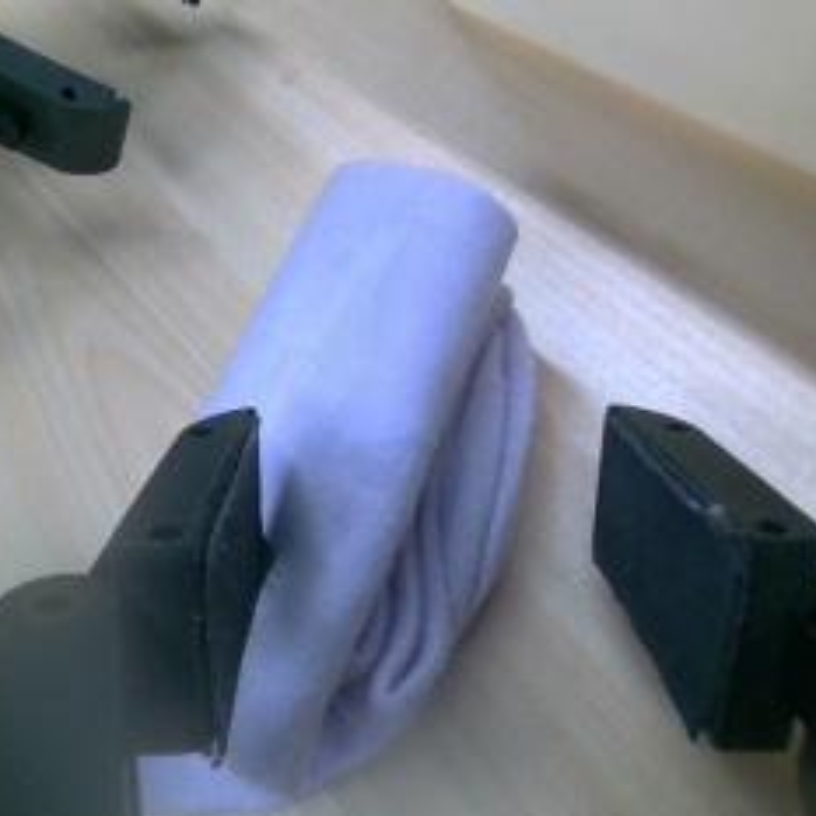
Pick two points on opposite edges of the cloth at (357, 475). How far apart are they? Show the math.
Actual size ≈ 8.7 cm
Endpoints: (302, 788), (411, 170)
Apparent size = sqrt((411 - 302)^2 + (788 - 170)^2) = 628 px
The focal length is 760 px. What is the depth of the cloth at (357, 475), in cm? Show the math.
Depth = focal length * actual size / apparent size = 760 * 8.7 / 628 = 10.5 cm
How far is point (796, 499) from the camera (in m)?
0.108
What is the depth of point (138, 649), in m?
0.067
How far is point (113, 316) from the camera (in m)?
0.184
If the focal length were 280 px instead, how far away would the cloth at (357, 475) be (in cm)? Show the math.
Depth = focal length * actual size / apparent size = 280 * 8.7 / 628 = 3.9 cm
